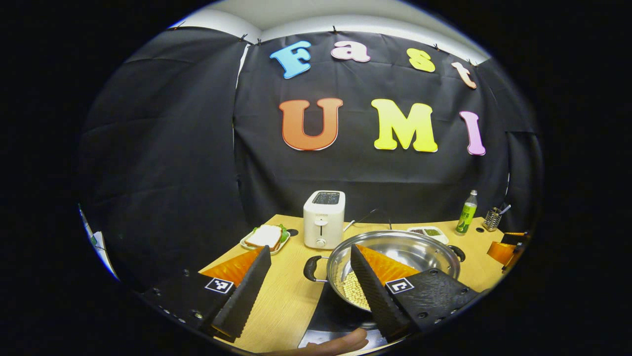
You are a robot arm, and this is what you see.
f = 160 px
The toaster near column 324, row 219 sits 40.8 cm from the camera.
The sandwich plate near column 264, row 237 sits 41.8 cm from the camera.
The beans near column 353, row 292 sits 20.6 cm from the camera.
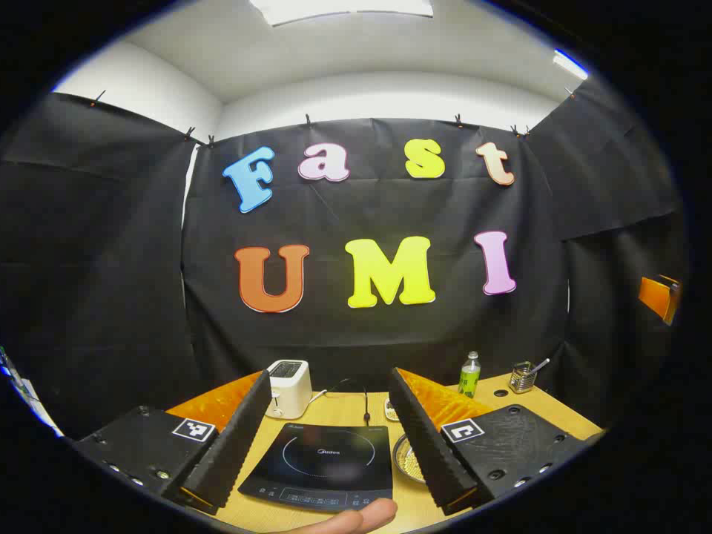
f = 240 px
Point column 345, row 245 sits 91.9 cm from the camera.
The green bottle near column 469, row 375 sits 55.6 cm from the camera.
The white toaster near column 288, row 387 sits 52.4 cm from the camera.
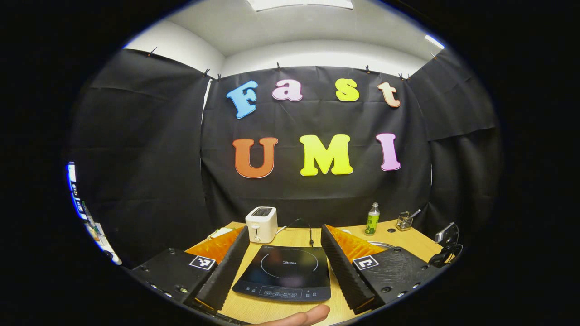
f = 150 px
Point column 277, row 242 sits 60.4 cm from the camera.
The cooktop near column 283, row 271 sits 32.8 cm from the camera.
Point column 195, row 141 sits 85.8 cm from the camera.
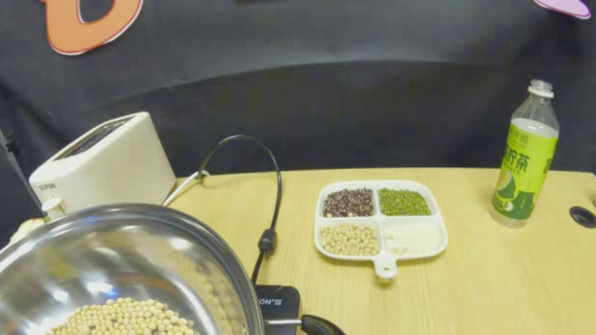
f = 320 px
The tabletop near column 526, row 325 sits 20.7 cm from the camera.
Point column 216, row 17 sits 53.1 cm from the camera.
Point column 185, row 85 sits 58.6 cm from the camera.
